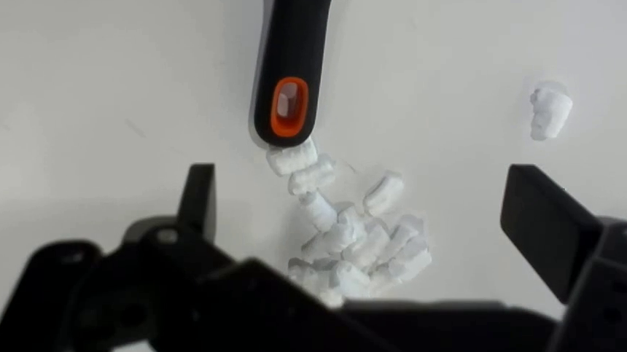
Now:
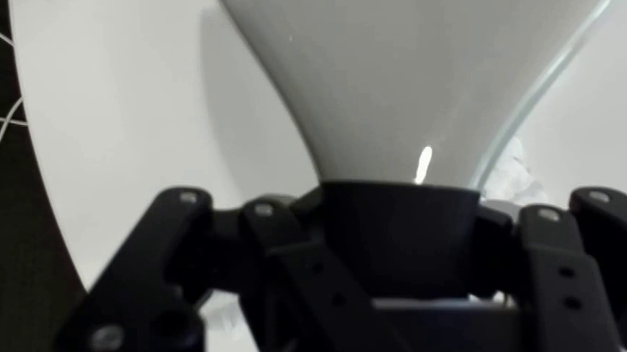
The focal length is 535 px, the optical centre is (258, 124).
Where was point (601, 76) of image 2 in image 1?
[439, 267]
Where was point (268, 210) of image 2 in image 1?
on the gripper
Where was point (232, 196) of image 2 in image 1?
hidden
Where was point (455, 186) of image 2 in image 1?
moved
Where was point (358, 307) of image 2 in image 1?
on the gripper
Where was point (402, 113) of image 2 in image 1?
out of view
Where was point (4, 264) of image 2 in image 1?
out of view
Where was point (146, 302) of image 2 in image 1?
on the gripper
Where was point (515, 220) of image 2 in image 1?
on the gripper
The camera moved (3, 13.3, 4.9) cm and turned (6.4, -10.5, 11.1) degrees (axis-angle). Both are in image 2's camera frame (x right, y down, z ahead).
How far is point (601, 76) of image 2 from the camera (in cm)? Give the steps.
In image 1: (439, 267)
Lens distortion: small
Corrected for the turn = (439, 267) rotated by (-6.4, 10.5, -11.1) degrees = (600, 296)
Parallax in y = 296 − 76 = 220 px
Pixels from centre = 296 − 124 = 172 px
Depth = (focal length × move down − pixels from centre × move ahead) ÷ parallax = (535 × 13.3 − 172 × 4.9) ÷ 220 = (7115.5 − 842.8) ÷ 220 = 6272.7 ÷ 220 = 28.5 cm
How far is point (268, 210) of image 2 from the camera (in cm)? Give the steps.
In image 1: it moves with the camera, so can't triangulate
Depth by eye ≈ 12.2 cm
